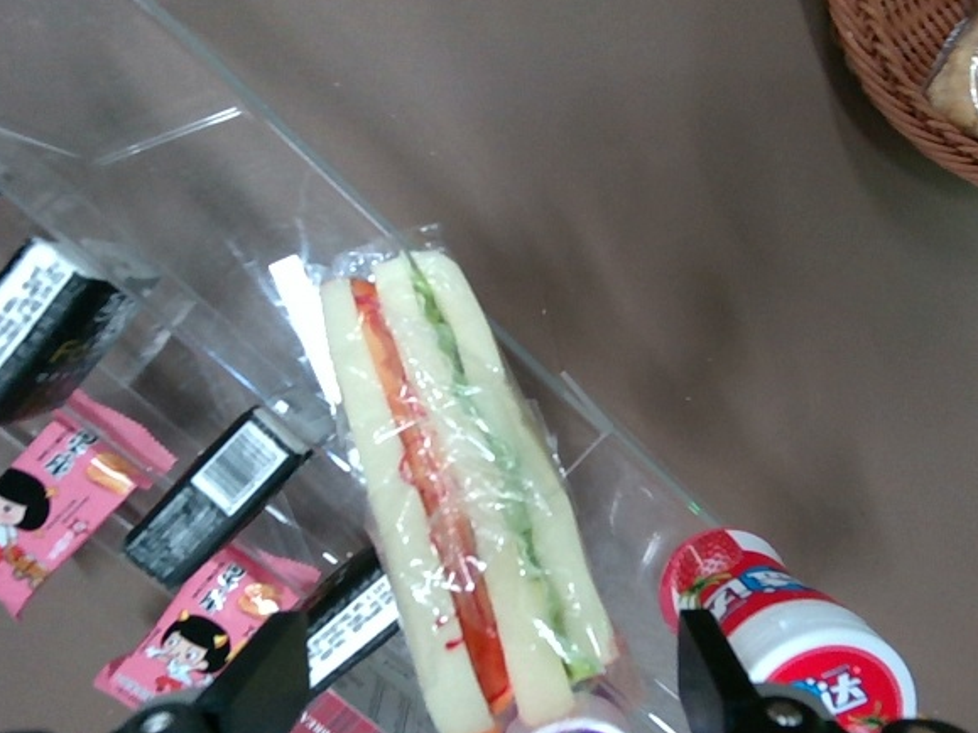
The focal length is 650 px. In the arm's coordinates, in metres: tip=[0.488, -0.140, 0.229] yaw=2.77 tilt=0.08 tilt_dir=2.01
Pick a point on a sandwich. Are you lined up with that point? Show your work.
Sandwich: pixel (456, 529)
Spot straight below the gripper: (499, 617)
Gap right in the image: about -0.009 m
Gap up in the image: about 0.019 m
Image right, in the arm's axes = (cos(yaw), sin(yaw)) = (cos(2.77), sin(2.77)) = (-0.932, 0.363)
Image up, in the arm's axes = (-sin(yaw), cos(yaw)) = (-0.363, -0.932)
Move = gap right * image right + gap up * image up = -0.009 * (-0.932, 0.363) + 0.019 * (-0.363, -0.932) = (0.001, -0.021) m
New position = tip + move = (0.488, -0.140) + (0.001, -0.021) = (0.489, -0.161) m
Length of the move = sqrt(0.001^2 + (-0.021)^2) = 0.021 m
Lined up (within 0.02 m)? 0.021 >= 0.02, so no
